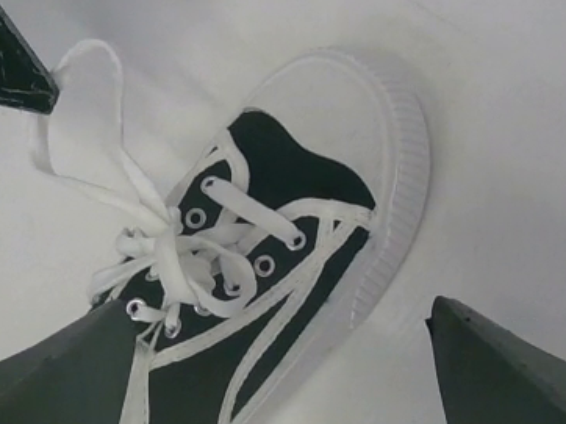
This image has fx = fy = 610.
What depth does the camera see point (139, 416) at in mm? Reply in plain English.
The distance from the camera to point (139, 416) comes out to 217 millimeters.
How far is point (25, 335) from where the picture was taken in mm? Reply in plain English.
Point (25, 335) has a depth from the camera of 327 millimeters.
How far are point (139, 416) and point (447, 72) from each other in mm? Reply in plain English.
The distance of point (139, 416) from point (447, 72) is about 196 millimeters.
